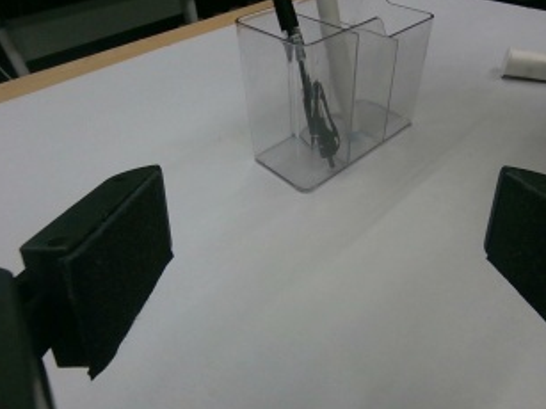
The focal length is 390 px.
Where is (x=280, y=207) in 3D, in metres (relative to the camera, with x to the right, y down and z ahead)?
(0.005, 0.002, 0.259)

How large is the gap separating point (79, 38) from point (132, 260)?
1.800 meters

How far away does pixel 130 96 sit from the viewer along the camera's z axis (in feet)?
1.265

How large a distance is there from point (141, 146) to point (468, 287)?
0.262 metres

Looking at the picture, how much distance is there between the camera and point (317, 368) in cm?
17.7

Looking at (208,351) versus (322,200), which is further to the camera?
(322,200)

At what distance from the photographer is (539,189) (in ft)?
0.253

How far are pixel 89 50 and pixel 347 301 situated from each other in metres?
1.769

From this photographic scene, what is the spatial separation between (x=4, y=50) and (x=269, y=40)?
164.6cm

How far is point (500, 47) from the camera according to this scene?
16.61 inches

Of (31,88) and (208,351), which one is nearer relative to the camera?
(208,351)

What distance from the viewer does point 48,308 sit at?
0.068 metres

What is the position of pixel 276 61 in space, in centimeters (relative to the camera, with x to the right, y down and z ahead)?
(0.2, -8.0, 21.5)

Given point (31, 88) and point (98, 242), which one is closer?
point (98, 242)

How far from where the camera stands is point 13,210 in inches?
10.96

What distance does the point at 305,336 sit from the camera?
0.622ft

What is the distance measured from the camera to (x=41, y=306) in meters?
0.067
